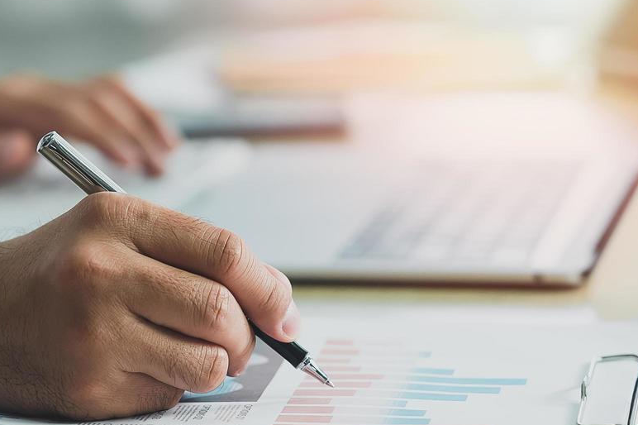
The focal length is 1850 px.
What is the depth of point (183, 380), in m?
0.636
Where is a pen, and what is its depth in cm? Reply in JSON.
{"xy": [107, 183], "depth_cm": 69.3}
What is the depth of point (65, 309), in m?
0.632
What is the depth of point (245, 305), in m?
0.643
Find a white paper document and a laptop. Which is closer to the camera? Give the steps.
White paper document: pixel (311, 422), depth ≈ 61.7 cm
Laptop: pixel (434, 209), depth ≈ 92.9 cm
Depths: 61.7 < 92.9
Closer to the camera: white paper document
